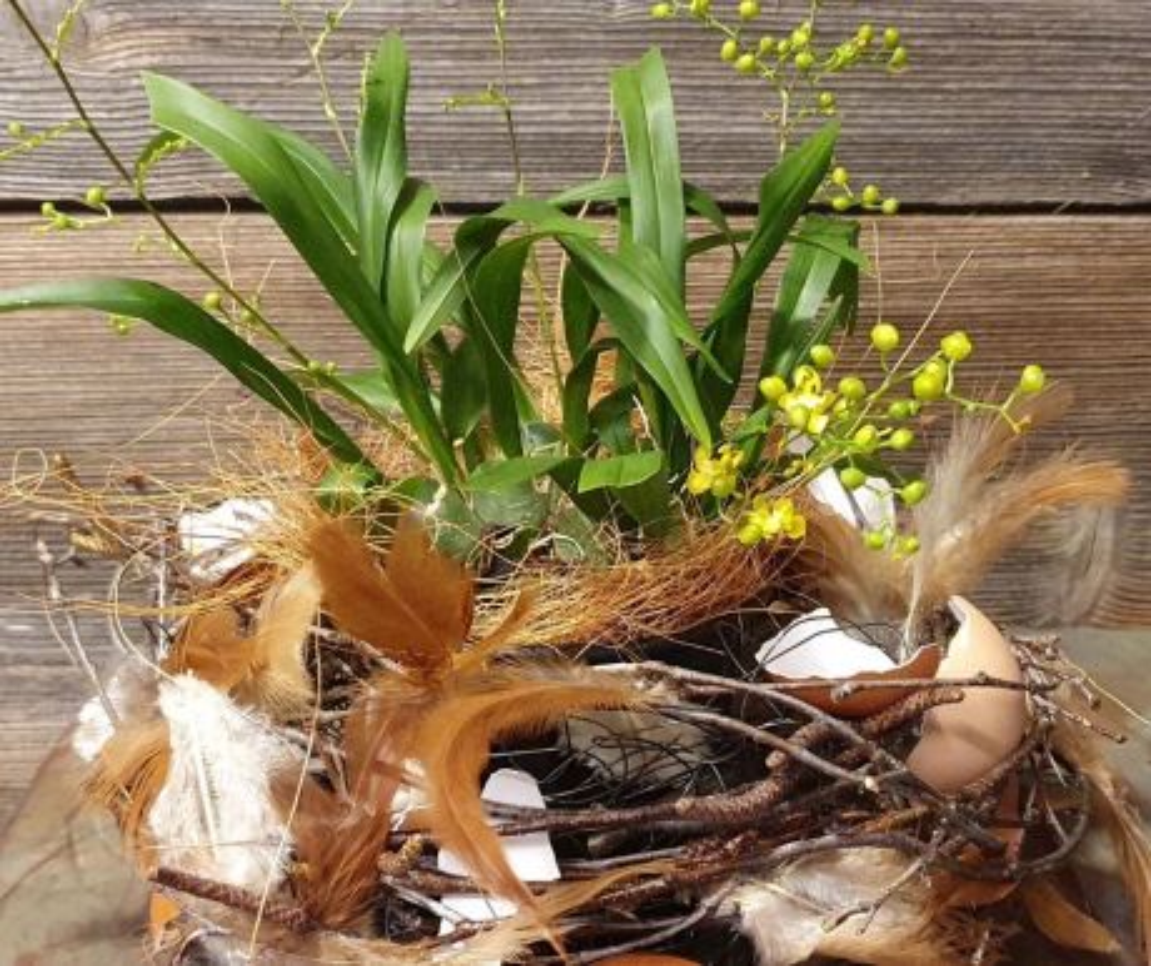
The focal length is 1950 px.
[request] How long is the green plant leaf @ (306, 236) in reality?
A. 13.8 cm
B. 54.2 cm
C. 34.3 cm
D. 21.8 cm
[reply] A
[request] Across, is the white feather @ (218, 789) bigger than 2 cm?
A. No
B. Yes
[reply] B
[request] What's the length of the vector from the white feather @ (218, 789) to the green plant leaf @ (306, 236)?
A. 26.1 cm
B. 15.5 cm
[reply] B
